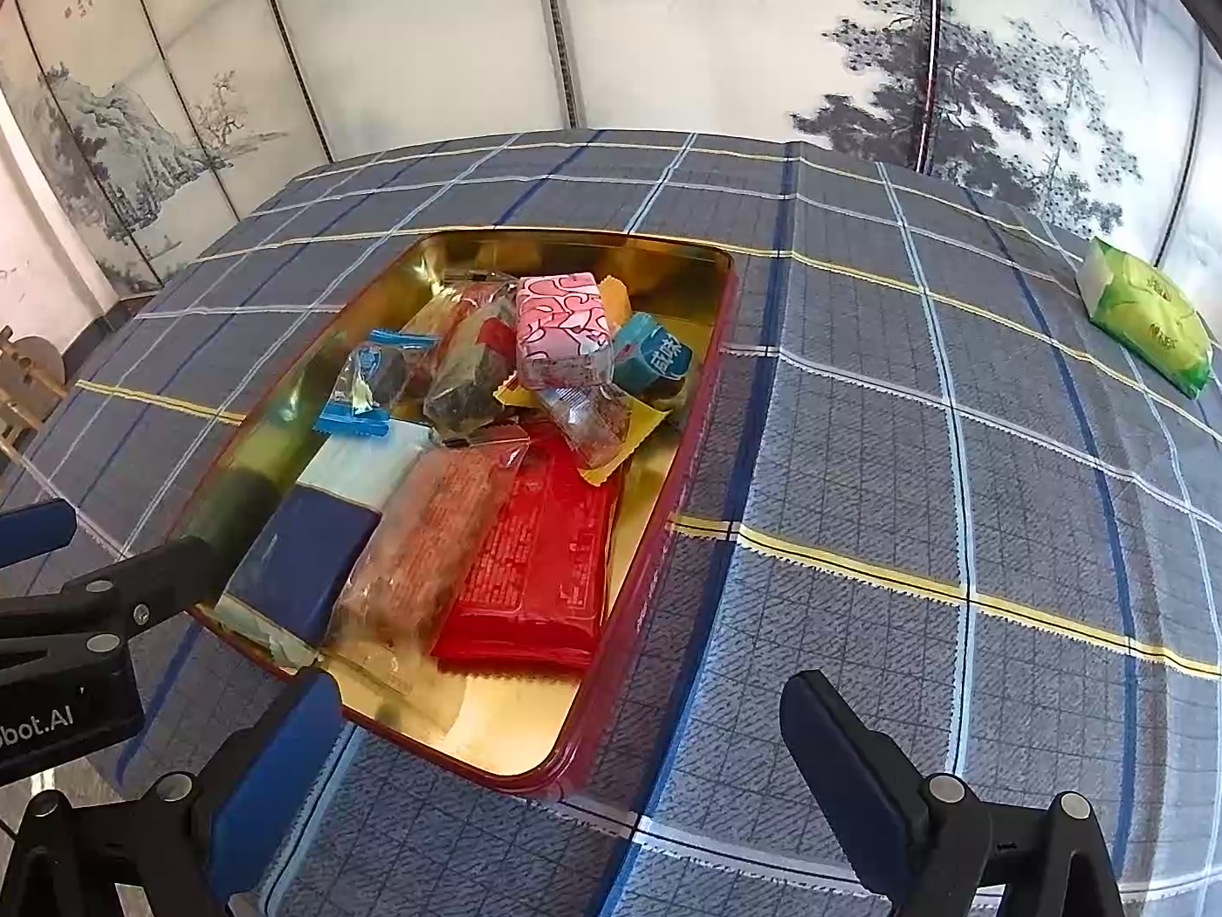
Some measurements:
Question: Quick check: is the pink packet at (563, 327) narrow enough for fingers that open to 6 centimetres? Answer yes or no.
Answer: Yes

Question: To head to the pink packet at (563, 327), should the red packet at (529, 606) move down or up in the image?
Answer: Up

